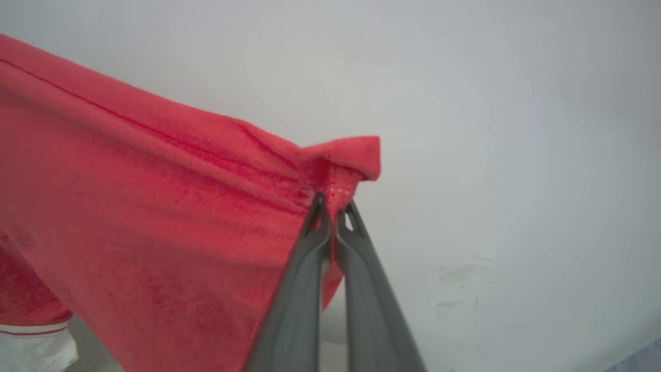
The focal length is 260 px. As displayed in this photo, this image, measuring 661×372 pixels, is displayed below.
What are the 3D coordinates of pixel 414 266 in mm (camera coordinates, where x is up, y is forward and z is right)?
(-164, 492, 167)

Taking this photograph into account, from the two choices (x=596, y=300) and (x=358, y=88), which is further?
(x=596, y=300)

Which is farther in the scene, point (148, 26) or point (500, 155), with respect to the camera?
point (500, 155)

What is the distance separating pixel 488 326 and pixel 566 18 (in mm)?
606

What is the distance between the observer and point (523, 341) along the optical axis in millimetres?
592

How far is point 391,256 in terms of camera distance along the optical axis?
0.483 m

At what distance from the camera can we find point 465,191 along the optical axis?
41.0 cm

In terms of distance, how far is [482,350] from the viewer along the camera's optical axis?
610mm

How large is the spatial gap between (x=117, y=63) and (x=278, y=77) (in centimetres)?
23.1

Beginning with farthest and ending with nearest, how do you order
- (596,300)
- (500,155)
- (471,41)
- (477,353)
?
(477,353) > (596,300) > (500,155) > (471,41)

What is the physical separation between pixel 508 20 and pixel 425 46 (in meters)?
0.106

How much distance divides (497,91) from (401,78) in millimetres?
134

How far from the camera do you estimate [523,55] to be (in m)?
0.321

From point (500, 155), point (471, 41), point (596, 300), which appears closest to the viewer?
point (471, 41)

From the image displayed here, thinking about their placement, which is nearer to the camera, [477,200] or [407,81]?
[407,81]

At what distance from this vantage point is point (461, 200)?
418 millimetres

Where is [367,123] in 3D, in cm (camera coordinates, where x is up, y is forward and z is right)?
(8.8, 36.9, 5.6)

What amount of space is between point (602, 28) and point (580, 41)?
0.031 metres

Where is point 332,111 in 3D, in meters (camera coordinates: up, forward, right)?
(0.104, 0.363, 0.005)

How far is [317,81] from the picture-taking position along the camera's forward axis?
0.346 metres

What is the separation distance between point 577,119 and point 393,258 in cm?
36.2

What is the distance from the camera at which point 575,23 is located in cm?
30.1

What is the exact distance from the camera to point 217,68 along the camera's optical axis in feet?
1.127
